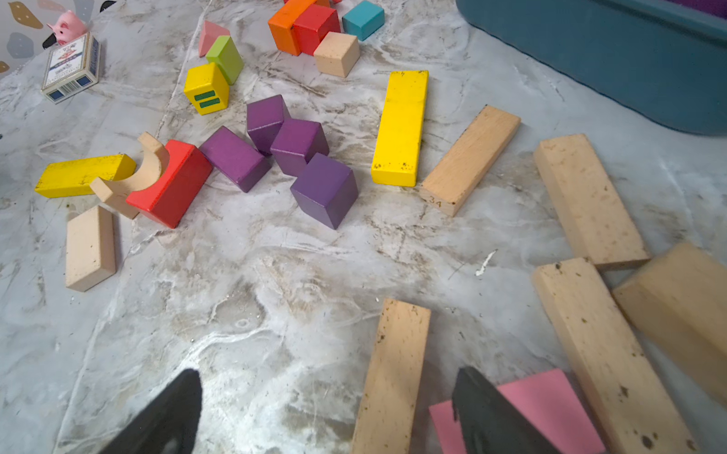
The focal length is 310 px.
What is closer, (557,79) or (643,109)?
(643,109)

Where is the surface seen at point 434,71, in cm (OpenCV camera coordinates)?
(5.7, -12.0, 25.5)

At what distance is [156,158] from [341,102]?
0.520 feet

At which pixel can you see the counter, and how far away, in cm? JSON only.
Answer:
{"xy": [252, 293], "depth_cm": 19.6}

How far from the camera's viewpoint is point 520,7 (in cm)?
22.0

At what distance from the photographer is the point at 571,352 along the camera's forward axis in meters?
0.156

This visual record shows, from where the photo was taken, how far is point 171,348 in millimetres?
187

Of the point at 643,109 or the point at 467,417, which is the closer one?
the point at 467,417

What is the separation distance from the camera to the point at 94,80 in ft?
1.068

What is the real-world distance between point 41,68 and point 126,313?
0.419m

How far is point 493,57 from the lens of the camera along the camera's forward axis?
25.2cm

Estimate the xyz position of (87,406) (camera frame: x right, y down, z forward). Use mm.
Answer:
(-172, 104, 178)

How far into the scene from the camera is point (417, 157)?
0.675 feet

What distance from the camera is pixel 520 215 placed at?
0.640ft

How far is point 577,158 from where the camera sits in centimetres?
18.9

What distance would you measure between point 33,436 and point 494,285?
0.290 metres

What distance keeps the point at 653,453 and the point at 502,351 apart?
5.6cm
